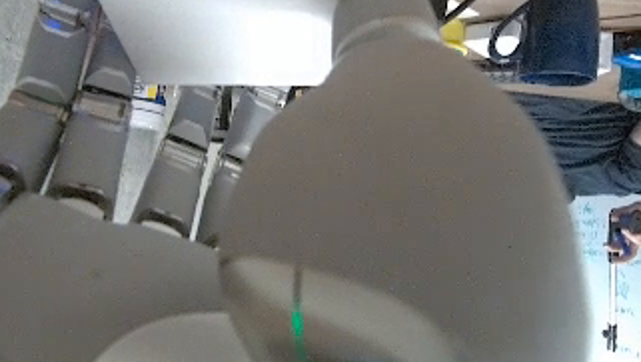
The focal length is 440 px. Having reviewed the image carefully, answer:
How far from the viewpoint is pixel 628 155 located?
144.5 cm

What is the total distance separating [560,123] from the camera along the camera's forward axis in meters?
1.432

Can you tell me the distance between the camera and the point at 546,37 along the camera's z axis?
573 millimetres

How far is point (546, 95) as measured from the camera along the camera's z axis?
4.563 feet

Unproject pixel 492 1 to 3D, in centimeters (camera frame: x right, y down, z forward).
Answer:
(22.5, -22.6, 62.5)

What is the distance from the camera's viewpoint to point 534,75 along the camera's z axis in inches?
23.30

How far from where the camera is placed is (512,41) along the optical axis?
621mm

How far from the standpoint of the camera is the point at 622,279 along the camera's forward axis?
76.63 inches

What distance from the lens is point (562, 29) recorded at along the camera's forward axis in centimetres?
56.7

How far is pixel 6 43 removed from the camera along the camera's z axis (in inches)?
20.90
